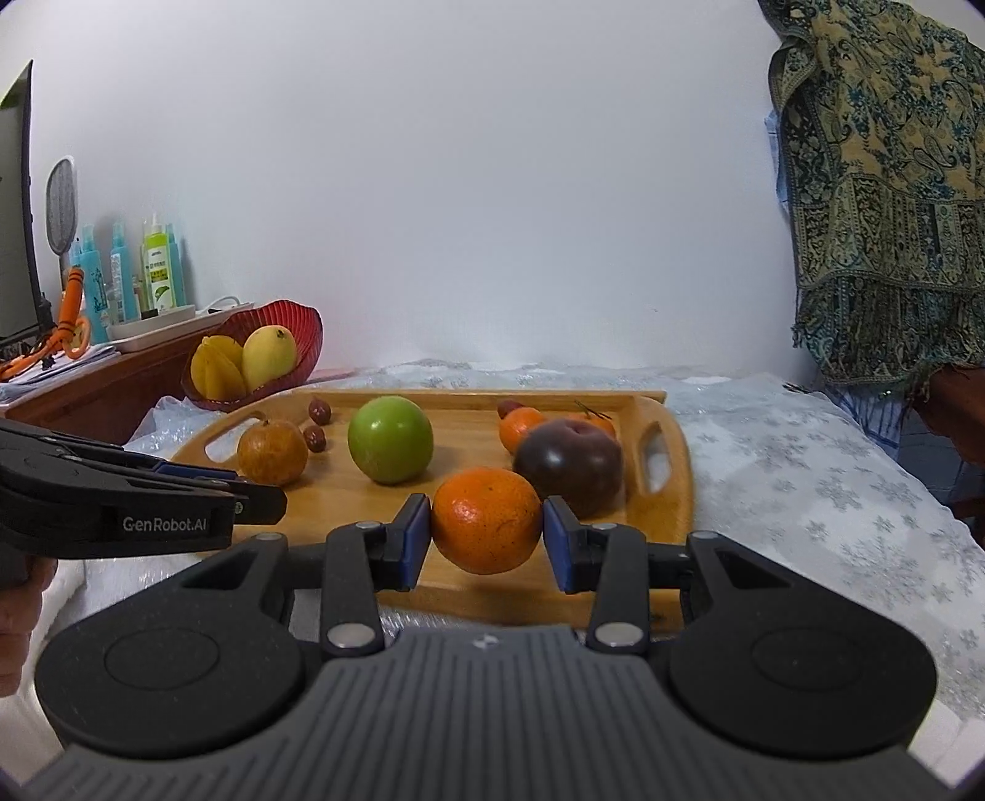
Question: Would a 1 inch slot accommodate the green apple widthwise? Write 1 for yes and 0 for no.
Answer: 0

Question: What's the camera depth reading for the round orange at pixel [487, 510]? Roughly is fine.
Answer: From the viewpoint of this photo, the round orange at pixel [487, 510] is 5 inches away.

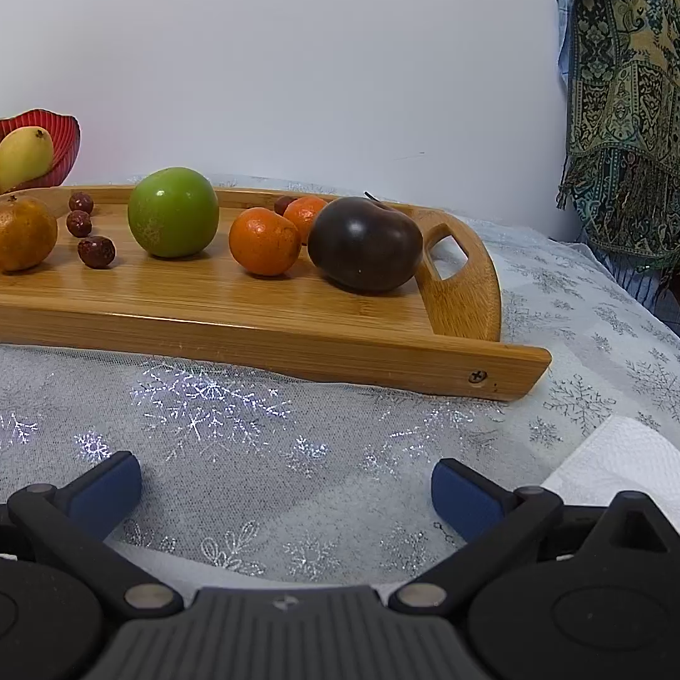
Question: Would a 3.4 inches slot accommodate the round orange at pixel [263, 240] widthwise? Write 1 for yes and 0 for no.
Answer: 1

Question: What's the camera depth reading for the round orange at pixel [263, 240]? Roughly is fine.
Answer: From the viewpoint of this photo, the round orange at pixel [263, 240] is 10 inches away.

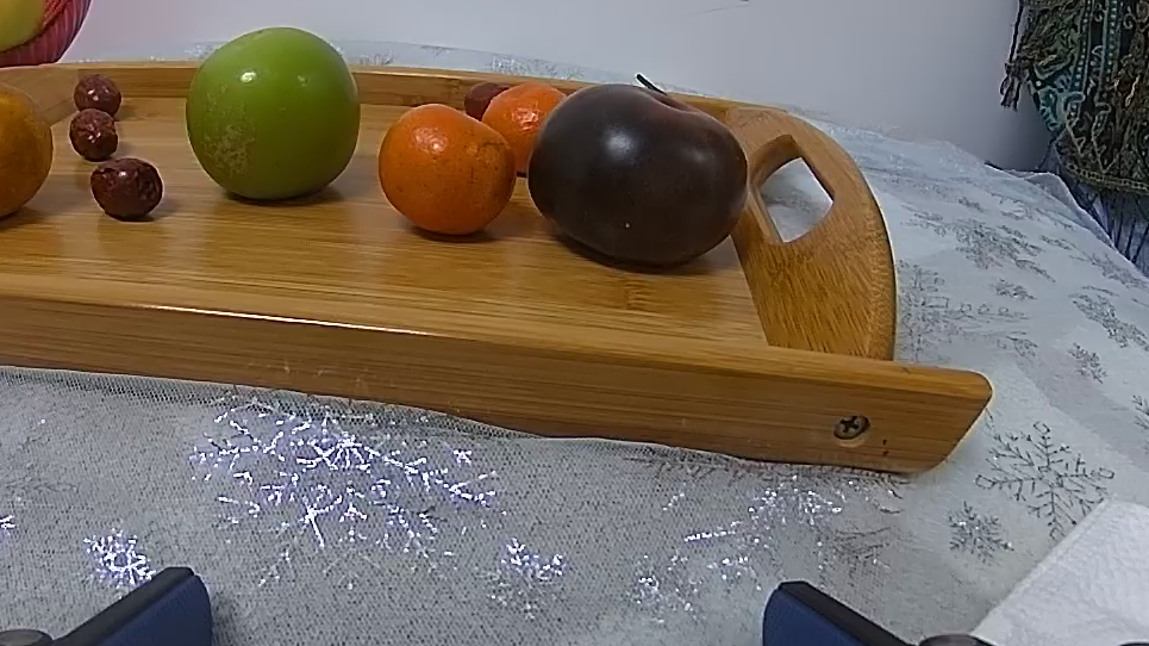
Question: What's the camera depth reading for the green apple? Roughly is fine.
Answer: From the viewpoint of this photo, the green apple is 10 inches away.

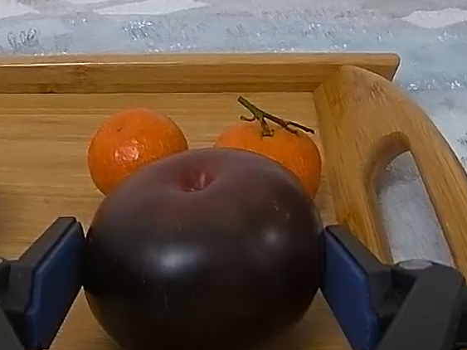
Question: What's the camera depth reading for the dark purple fruit at pixel [202, 253]? Roughly is fine.
Answer: From the viewpoint of this photo, the dark purple fruit at pixel [202, 253] is 5 inches away.

